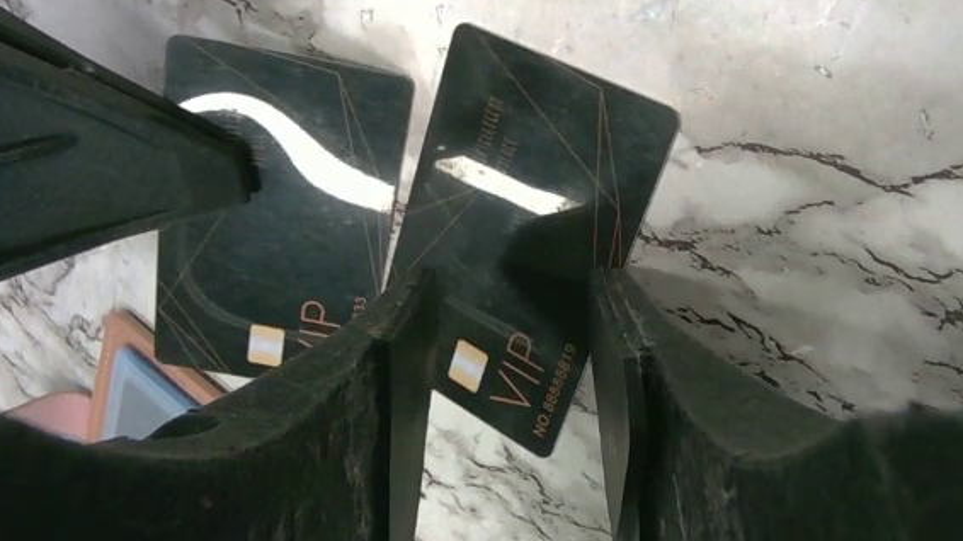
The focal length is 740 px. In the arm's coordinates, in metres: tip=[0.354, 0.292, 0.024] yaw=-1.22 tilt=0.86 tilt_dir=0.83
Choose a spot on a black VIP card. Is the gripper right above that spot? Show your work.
Black VIP card: at (547, 143)
Where the gripper would land: (541, 271)
Error right in the picture ≈ 0.002 m
Error up in the picture ≈ 0.028 m
Picture right, in the arm's axes = (cos(yaw), sin(yaw)) = (cos(-1.22), sin(-1.22)) = (0.344, -0.939)
Picture up, in the arm's axes = (-sin(yaw), cos(yaw)) = (0.939, 0.344)
Move = error right · picture right + error up · picture up = 0.002 · (0.344, -0.939) + 0.028 · (0.939, 0.344) = (0.027, 0.008) m
Goal = tip + move = (0.354, 0.292) + (0.027, 0.008) = (0.381, 0.300) m
Length of the move = √(0.027² + 0.008²) = 0.028 m
Lined up (within 0.02 m)? 0.028 ≥ 0.02, so no
